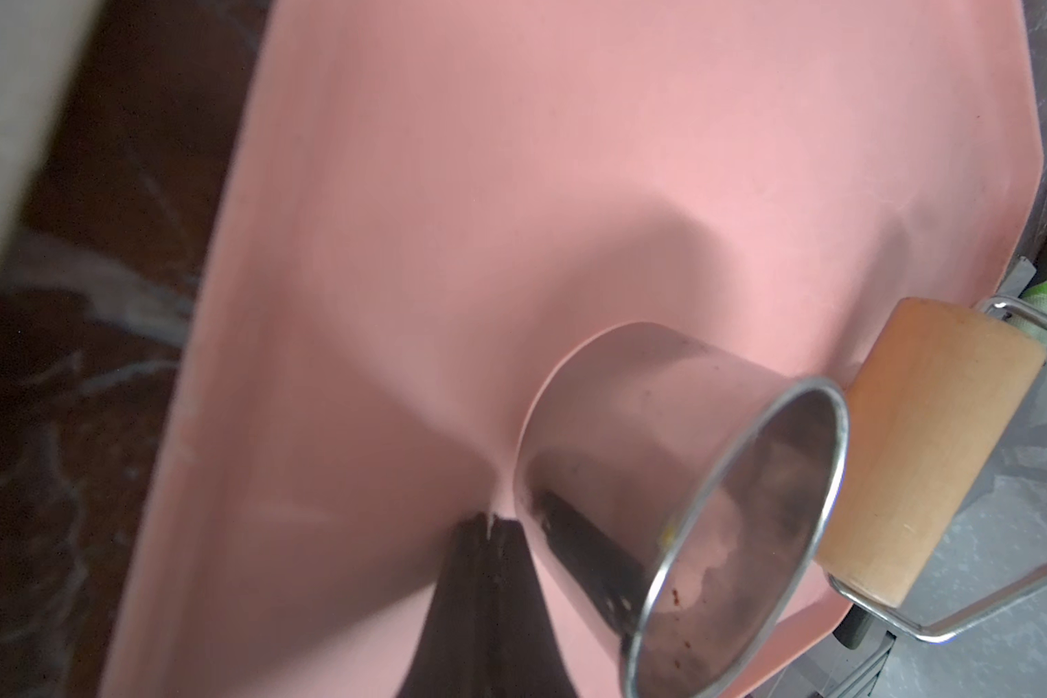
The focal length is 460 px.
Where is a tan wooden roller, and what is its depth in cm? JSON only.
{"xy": [950, 369], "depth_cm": 15.1}
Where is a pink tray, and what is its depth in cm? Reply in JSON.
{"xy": [611, 98], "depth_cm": 8.2}
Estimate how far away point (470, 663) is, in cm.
6.2
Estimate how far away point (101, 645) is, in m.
0.065
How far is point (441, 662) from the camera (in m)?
0.062
